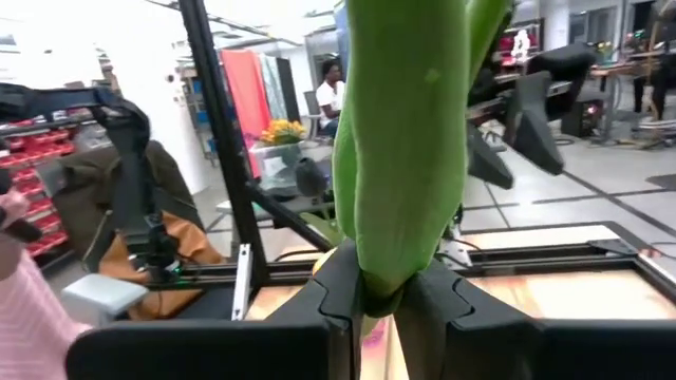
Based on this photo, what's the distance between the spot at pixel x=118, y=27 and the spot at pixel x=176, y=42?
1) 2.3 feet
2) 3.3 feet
1
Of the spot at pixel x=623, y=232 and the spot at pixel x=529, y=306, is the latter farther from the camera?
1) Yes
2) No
2
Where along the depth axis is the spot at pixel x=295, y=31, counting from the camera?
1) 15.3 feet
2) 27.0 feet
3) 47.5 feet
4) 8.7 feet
1
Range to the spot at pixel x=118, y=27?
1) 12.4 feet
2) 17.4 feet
1
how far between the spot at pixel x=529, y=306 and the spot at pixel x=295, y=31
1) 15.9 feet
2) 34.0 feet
1
